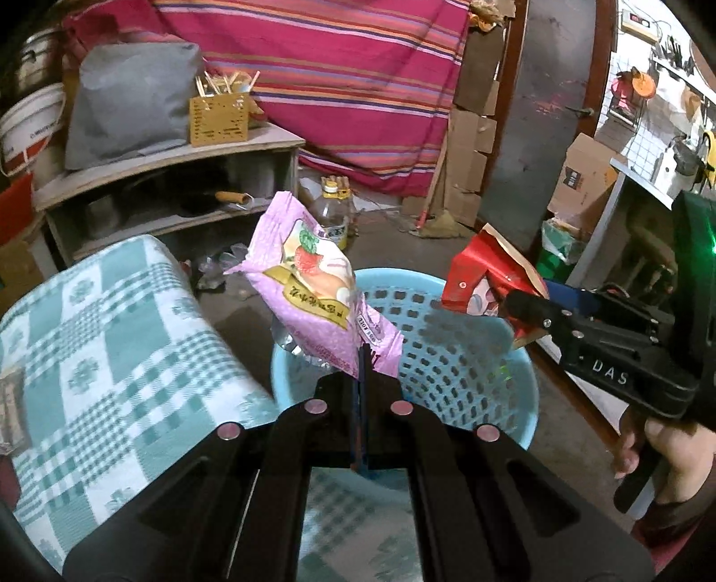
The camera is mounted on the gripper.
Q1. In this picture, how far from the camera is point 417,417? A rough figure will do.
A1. about 0.07 m

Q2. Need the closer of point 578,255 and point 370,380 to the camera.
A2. point 370,380

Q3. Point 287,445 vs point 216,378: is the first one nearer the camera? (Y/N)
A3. Y

